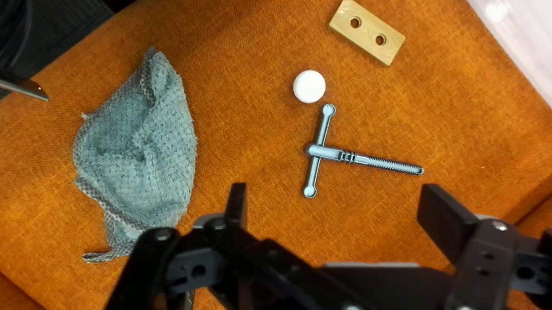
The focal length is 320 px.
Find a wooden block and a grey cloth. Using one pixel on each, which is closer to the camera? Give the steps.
Wooden block: at (355, 23), depth ≈ 38.3 cm
Grey cloth: at (135, 147), depth ≈ 34.7 cm
Compare the depths: 34.7 < 38.3
Closer to the camera: grey cloth
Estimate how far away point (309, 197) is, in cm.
39.0
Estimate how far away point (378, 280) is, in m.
0.090
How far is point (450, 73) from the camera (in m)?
0.404
